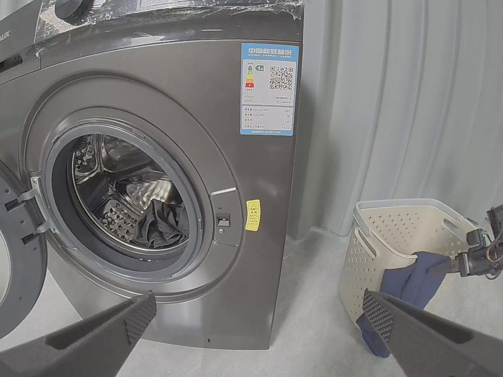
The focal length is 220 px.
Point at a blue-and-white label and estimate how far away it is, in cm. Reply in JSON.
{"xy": [270, 88], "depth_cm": 24.6}
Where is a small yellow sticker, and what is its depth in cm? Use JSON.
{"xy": [253, 216], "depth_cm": 32.3}
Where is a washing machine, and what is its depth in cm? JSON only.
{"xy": [188, 73], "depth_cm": 23.7}
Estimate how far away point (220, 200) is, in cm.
32.1
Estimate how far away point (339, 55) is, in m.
0.73
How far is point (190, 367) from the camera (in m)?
0.48
